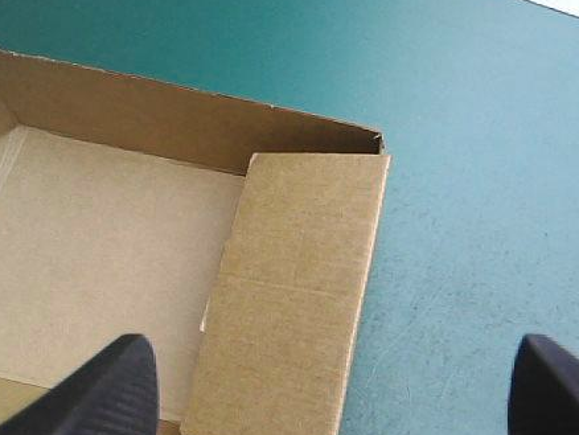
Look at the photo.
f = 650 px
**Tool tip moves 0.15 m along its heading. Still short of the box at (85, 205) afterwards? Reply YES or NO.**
YES

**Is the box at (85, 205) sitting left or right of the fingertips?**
left

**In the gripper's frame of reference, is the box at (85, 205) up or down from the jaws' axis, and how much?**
0.094 m down

